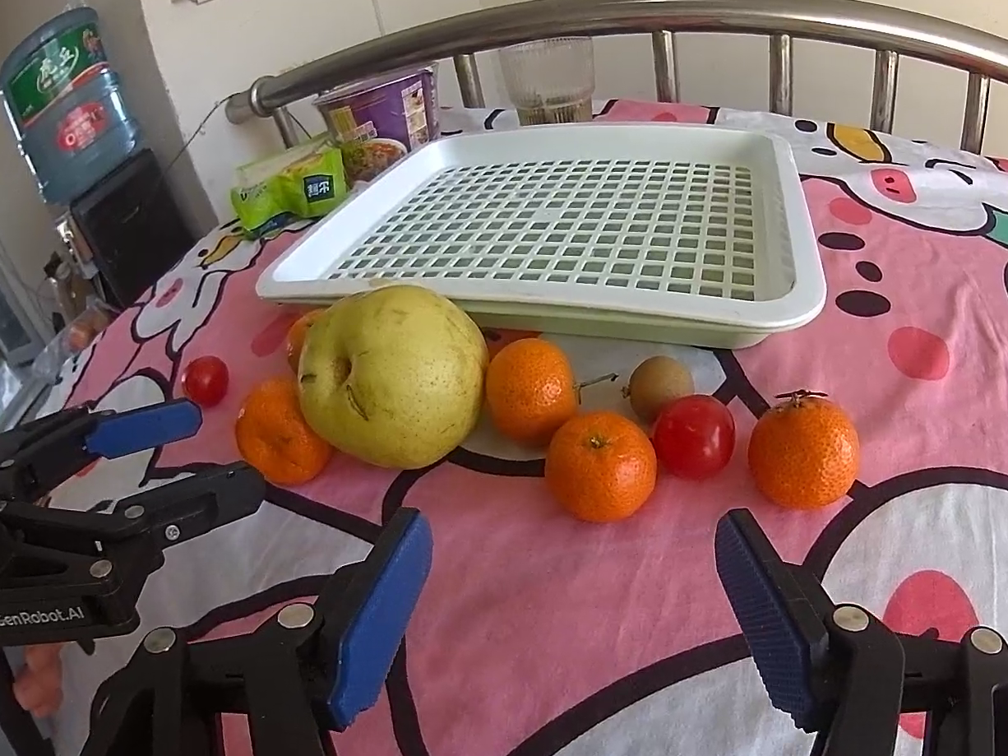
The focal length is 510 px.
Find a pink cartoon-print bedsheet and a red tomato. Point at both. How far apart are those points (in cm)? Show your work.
Pink cartoon-print bedsheet: at (574, 731), depth ≈ 11.9 cm
Red tomato: at (693, 430), depth ≈ 16.4 cm
Offset across the image ≈ 9.2 cm
Depth offset = 16.4 − 11.9 = 4.5 cm
Distance = √(offset across the image² + depth offset²) = √(9.2² + 4.5²) = 10.2 cm
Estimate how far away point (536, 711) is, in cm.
12.5
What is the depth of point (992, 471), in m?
0.15
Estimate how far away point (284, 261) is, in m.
0.28
